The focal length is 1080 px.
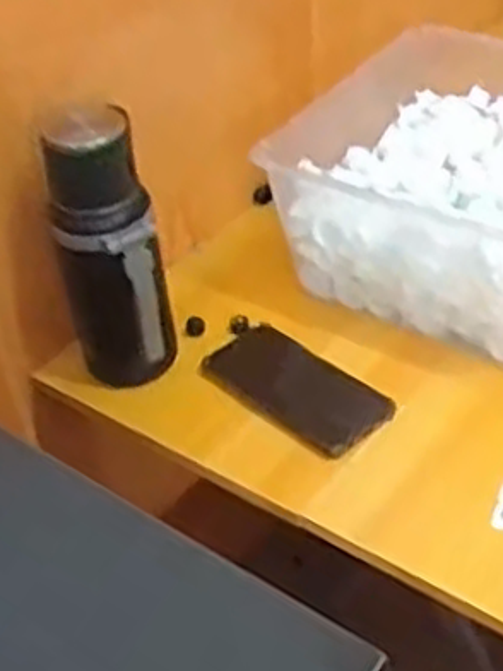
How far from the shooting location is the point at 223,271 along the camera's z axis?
105.0 centimetres

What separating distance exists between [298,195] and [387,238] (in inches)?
3.69

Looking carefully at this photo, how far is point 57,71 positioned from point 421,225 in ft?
1.000

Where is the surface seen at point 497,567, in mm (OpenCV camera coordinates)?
(173, 163, 741)

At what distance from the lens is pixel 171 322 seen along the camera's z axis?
37.32 inches

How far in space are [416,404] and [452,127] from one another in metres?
0.332

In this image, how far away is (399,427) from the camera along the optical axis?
0.860m

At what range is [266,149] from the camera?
976mm

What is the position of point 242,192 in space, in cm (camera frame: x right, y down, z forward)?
(-0.8, -14.4, 112.9)

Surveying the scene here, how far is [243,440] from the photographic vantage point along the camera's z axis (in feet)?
2.813

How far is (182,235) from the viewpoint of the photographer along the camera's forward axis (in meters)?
1.078

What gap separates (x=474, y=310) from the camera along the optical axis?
895 millimetres

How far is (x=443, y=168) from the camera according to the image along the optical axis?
41.56 inches

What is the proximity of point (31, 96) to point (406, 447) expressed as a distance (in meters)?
0.392

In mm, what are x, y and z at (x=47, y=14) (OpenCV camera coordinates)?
(-147, -230, 829)

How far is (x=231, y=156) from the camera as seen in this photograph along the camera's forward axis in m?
1.095

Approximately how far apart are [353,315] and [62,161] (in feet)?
0.994

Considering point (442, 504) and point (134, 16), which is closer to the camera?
point (442, 504)

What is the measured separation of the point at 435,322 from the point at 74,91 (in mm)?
348
